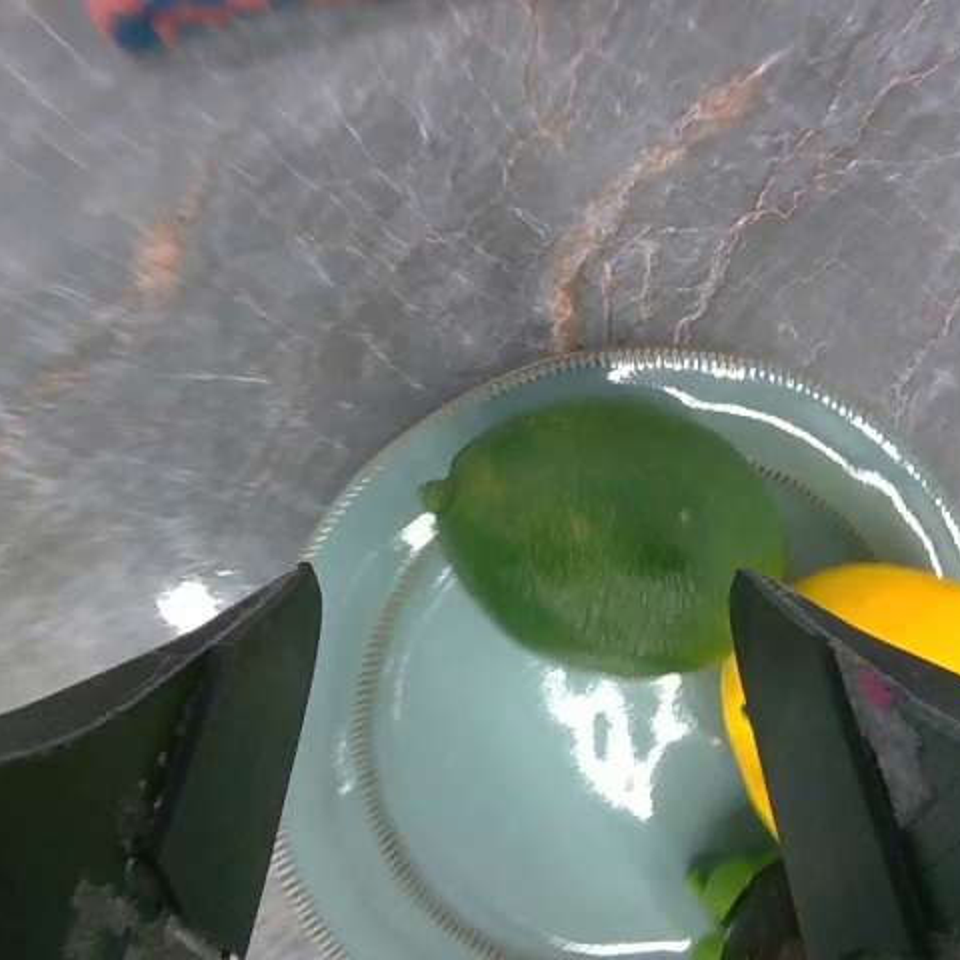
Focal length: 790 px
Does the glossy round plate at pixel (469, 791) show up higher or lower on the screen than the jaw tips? The glossy round plate at pixel (469, 791) is lower in the photo.
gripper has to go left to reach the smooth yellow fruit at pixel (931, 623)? No
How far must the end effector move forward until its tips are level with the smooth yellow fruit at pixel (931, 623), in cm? The smooth yellow fruit at pixel (931, 623): 0.7 centimetres.
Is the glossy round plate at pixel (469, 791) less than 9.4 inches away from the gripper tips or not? Yes
